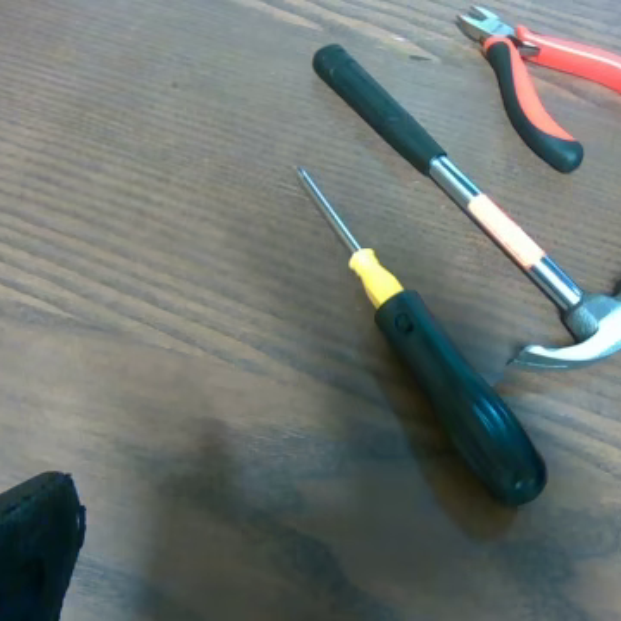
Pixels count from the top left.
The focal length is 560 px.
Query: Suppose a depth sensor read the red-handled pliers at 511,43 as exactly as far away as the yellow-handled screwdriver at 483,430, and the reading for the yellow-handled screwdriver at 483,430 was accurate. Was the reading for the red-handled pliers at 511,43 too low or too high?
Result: too low
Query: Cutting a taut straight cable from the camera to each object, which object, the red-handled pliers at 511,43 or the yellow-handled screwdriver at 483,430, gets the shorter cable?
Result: the yellow-handled screwdriver
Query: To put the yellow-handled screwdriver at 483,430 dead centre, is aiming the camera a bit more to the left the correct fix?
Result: no
